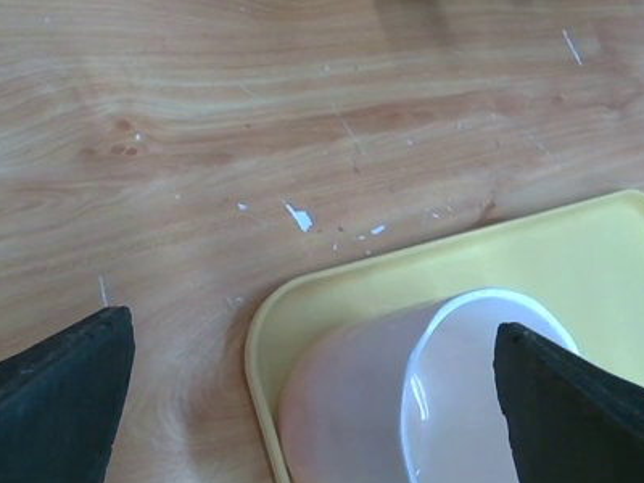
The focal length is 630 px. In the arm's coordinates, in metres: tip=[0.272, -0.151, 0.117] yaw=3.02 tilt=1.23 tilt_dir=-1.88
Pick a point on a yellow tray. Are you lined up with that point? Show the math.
Yellow tray: pixel (599, 260)
Where the gripper would land if lowered vertically: (179, 372)
Offset right in the picture ~ 0.250 m
Offset up in the picture ~ 0.088 m
Picture right, in the arm's axes = (cos(yaw), sin(yaw)) = (cos(3.02), sin(3.02)) = (-0.993, 0.121)
Picture up, in the arm's axes = (-sin(yaw), cos(yaw)) = (-0.121, -0.993)
Move = offset right * picture right + offset up * picture up = 0.250 * (-0.993, 0.121) + 0.088 * (-0.121, -0.993) = (-0.259, -0.057) m
Target = tip + move = (0.272, -0.151) + (-0.259, -0.057) = (0.013, -0.208) m
Distance to move = sqrt((-0.259)**2 + (-0.057)**2) = 0.265 m
Lined up (within 0.02 m)? 0.265 >= 0.02, so no
